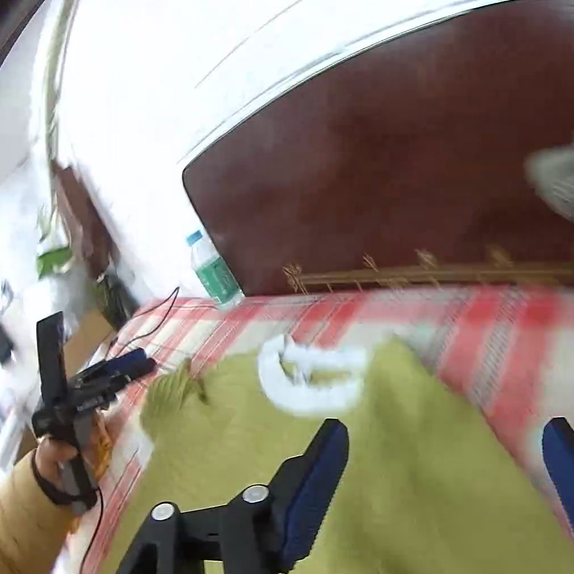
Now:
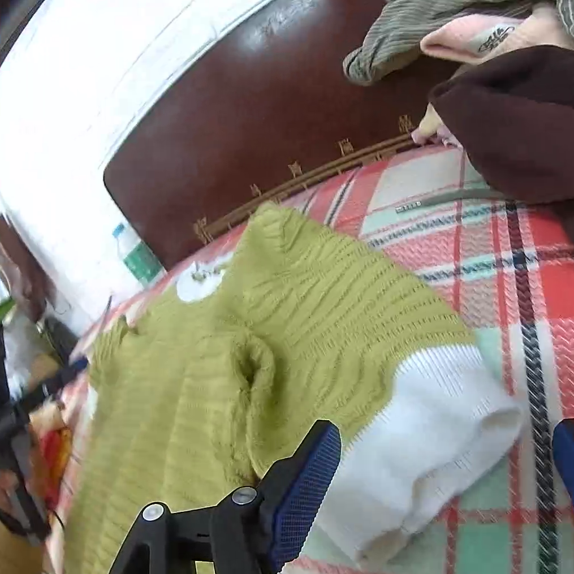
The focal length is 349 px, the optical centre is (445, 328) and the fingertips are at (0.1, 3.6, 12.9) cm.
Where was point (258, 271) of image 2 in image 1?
[388, 459]
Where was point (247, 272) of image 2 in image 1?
[373, 457]
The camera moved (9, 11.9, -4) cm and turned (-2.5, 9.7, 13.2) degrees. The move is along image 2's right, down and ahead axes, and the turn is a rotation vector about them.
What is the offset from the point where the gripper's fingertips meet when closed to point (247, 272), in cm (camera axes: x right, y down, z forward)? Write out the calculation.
Same point in image 1: (373, 457)
Lens distortion: too large to triangulate
Depth ~ 22.0 cm
Right of the camera ~ -14.2 cm
Down from the camera ~ -4.0 cm
Offset = (right, down, depth) - fingertips = (-14.2, -4.0, 22.0) - (0.1, 3.6, 12.9) = (-14.3, -7.6, 9.1) cm
Between the fingers? no
